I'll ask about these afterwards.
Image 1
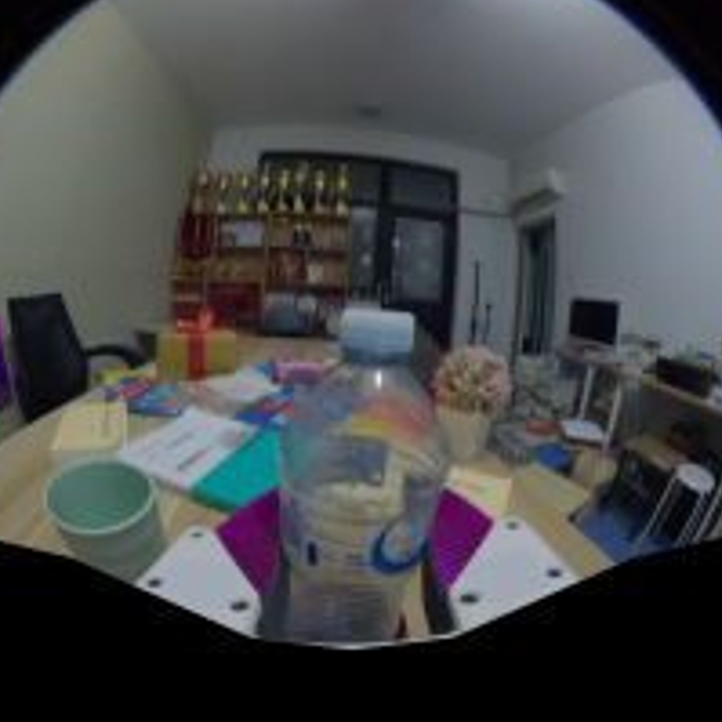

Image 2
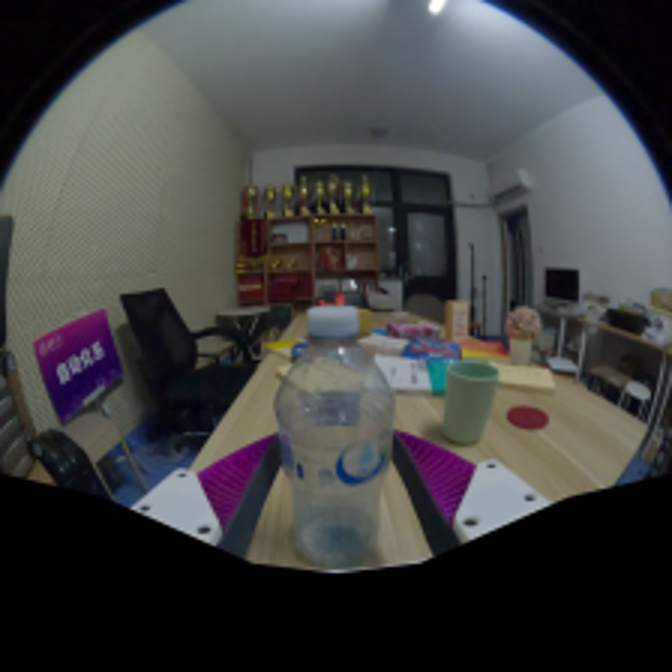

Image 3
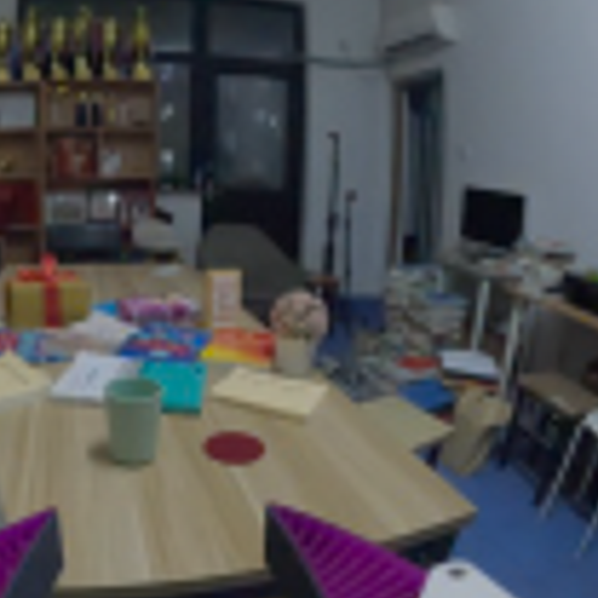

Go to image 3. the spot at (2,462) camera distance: 0.59 m.
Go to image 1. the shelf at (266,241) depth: 2.94 m.
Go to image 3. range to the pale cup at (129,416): 0.62 m.
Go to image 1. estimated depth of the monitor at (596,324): 2.10 m.
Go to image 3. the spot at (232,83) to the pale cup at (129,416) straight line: 3.84 m.
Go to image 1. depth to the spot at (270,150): 3.03 m.
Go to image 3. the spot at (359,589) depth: 0.10 m.
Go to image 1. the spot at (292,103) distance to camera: 2.44 m.
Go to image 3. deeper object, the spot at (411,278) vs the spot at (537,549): The spot at (411,278).
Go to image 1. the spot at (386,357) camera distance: 0.10 m.
